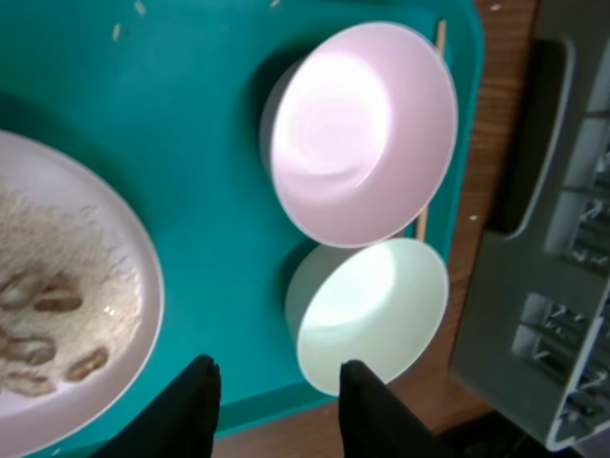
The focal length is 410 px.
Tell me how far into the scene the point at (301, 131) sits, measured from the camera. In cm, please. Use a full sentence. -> From where the picture was taken, the point at (301, 131) is about 25.1 cm away.
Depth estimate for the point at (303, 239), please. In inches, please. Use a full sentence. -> The distance between the lens and the point at (303, 239) is 11.2 in.
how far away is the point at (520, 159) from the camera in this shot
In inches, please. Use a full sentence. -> Seen from the camera, the point at (520, 159) lies at a depth of 13.6 in.
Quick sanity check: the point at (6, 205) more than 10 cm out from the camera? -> Yes
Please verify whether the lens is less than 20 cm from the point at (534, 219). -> No
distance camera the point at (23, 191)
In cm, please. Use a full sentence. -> The point at (23, 191) lies at roughly 19.2 cm from the camera.
